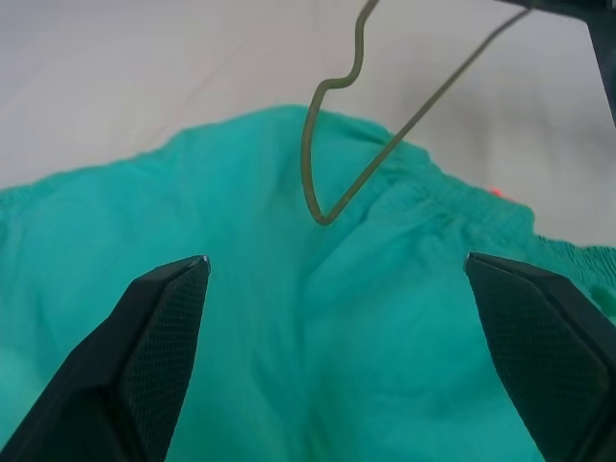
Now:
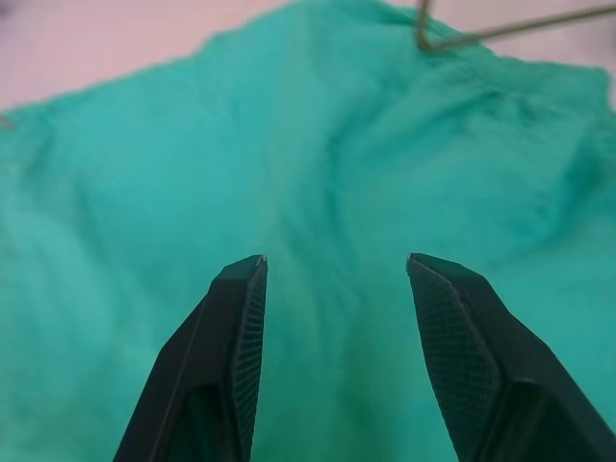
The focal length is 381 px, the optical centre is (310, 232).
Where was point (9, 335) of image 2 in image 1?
out of view
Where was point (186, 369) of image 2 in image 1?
on the gripper
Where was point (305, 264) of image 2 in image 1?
[274, 401]
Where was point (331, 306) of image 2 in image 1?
[299, 447]
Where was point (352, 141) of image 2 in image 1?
[318, 264]
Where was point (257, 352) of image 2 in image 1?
on the gripper
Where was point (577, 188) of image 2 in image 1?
hidden
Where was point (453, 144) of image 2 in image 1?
[408, 272]
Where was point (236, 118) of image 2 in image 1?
[204, 230]
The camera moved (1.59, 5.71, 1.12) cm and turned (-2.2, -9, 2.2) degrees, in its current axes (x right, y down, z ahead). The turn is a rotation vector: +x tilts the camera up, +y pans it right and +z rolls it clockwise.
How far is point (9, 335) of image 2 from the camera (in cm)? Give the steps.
Match in image 1: out of view, so can't triangulate
Depth ≈ 16.8 cm
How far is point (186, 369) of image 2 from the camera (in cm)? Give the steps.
Match in image 1: it moves with the camera, so can't triangulate
Depth ≈ 6.3 cm
